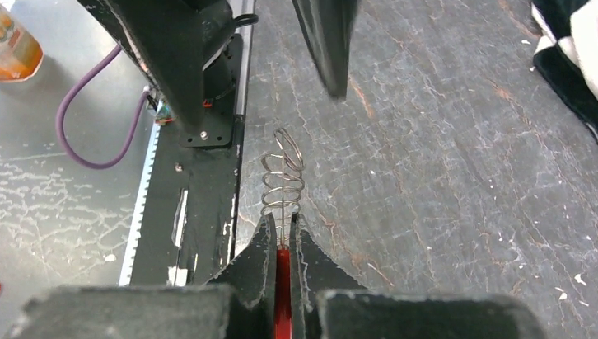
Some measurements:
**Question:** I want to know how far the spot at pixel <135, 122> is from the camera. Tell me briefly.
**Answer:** Looks like 48.7 cm.

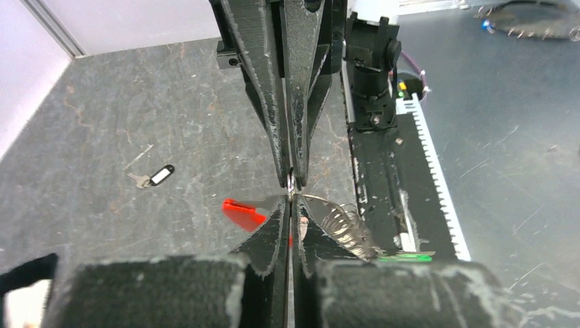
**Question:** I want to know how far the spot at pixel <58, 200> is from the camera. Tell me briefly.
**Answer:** Looks like 51.8 cm.

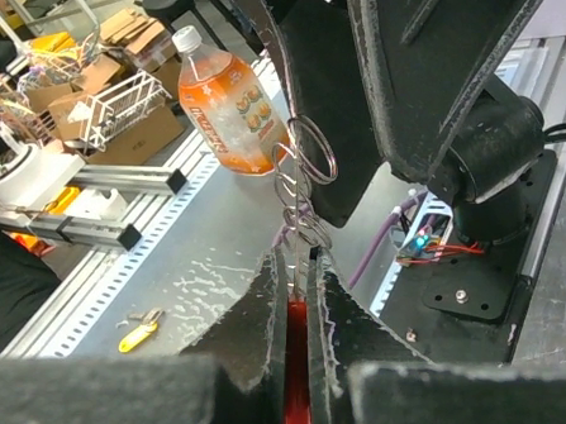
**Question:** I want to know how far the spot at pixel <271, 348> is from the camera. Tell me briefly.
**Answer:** Looks like 8.1 cm.

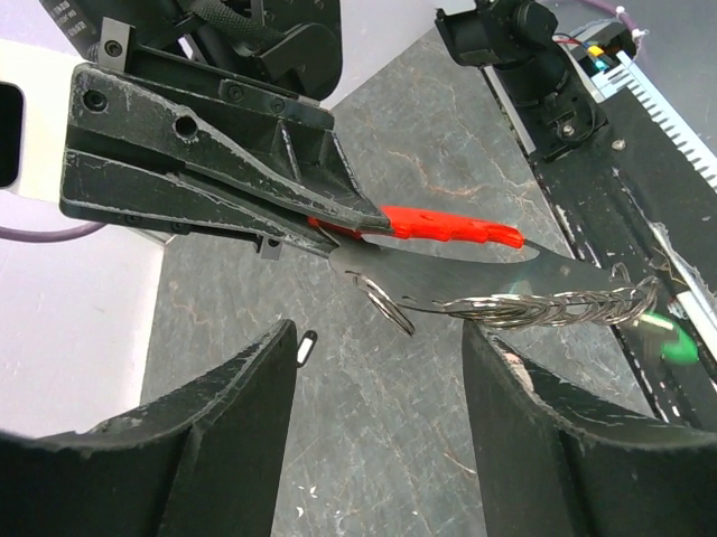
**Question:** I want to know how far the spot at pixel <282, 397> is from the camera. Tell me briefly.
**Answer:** Looks like 12.8 cm.

